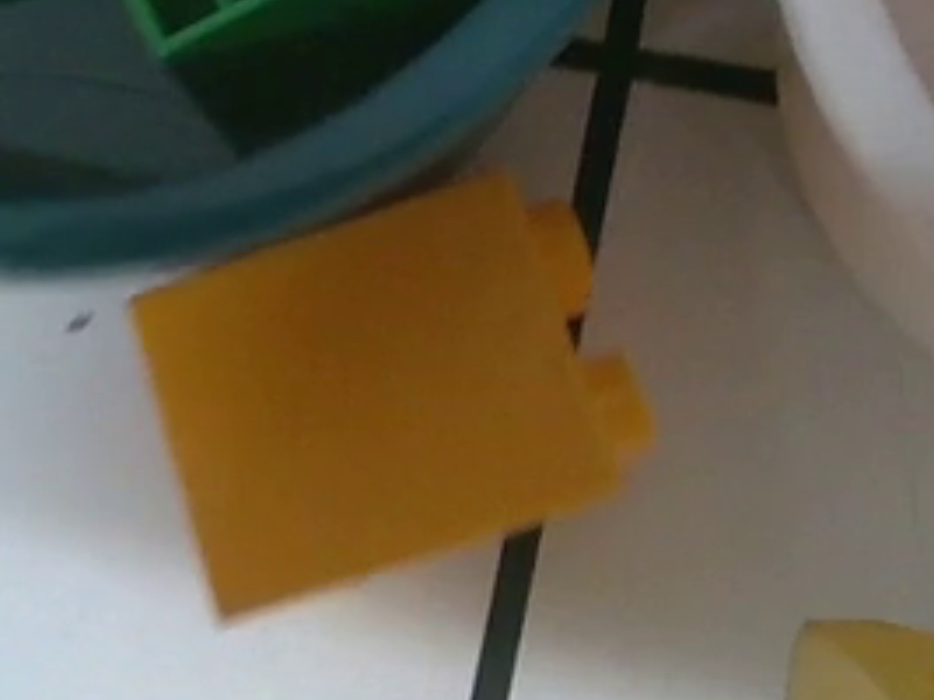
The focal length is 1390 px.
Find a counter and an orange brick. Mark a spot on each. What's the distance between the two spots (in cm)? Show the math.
Counter: pixel (1, 537), depth ≈ 16.1 cm
Orange brick: pixel (379, 386), depth ≈ 12.7 cm
Difference across the image ≈ 4.8 cm
Depth difference = 16.1 − 12.7 = 3.4 cm
Distance = √(difference across the image² + depth difference²) = √(4.8² + 3.4²) = 5.9 cm
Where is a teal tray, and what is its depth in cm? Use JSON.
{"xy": [71, 222], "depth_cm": 9.8}
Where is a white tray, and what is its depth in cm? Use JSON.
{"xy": [872, 78], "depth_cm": 8.9}
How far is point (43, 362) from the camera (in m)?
0.164
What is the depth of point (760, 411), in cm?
15.0
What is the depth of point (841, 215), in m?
0.146
